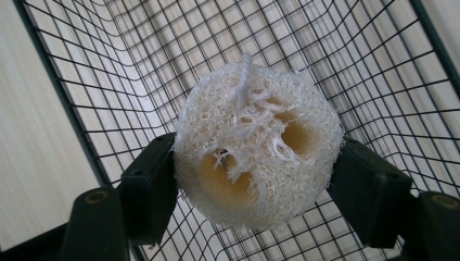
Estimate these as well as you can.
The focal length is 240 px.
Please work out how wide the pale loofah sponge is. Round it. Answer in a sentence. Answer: Measured across, the pale loofah sponge comes to 5 centimetres.
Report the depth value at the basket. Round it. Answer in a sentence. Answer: Seen from the camera, the basket lies at a depth of 18 centimetres.
